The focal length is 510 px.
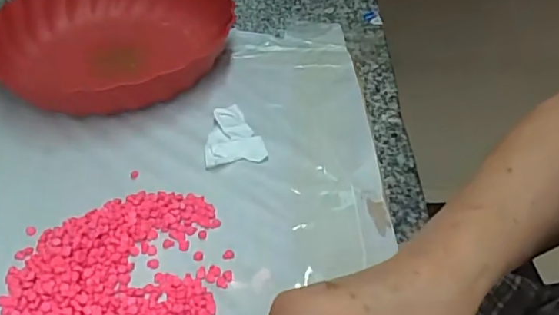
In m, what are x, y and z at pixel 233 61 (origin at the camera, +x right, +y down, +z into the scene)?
(-0.048, -0.100, 0.526)

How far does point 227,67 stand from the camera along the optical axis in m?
0.518

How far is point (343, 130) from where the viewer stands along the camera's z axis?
1.465 feet

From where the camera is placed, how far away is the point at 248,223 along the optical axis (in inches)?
14.38

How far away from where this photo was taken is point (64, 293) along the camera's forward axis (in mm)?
307

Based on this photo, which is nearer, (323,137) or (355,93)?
(323,137)

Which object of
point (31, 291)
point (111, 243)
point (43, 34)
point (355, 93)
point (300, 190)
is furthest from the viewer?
point (43, 34)

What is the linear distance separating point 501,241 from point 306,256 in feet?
0.408

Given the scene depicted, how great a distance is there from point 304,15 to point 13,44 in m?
0.332

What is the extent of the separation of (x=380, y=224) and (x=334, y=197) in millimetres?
39

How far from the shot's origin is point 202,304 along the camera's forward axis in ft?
1.028

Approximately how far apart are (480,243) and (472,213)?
1.9 cm

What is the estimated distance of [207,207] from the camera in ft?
1.214

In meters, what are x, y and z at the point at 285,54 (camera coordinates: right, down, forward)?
(0.006, -0.109, 0.537)

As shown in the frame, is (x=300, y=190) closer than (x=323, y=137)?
Yes

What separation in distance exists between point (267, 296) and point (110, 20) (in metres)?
0.410

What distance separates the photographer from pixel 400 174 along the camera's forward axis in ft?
1.371

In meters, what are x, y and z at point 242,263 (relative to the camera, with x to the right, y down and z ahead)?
(-0.025, 0.070, 0.340)

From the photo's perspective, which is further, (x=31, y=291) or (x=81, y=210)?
(x=81, y=210)

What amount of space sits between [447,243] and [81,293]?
214 mm

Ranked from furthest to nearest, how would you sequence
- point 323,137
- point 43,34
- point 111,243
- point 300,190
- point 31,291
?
point 43,34
point 323,137
point 300,190
point 111,243
point 31,291

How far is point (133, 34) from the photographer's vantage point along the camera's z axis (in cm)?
59.1

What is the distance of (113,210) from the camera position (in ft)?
1.177
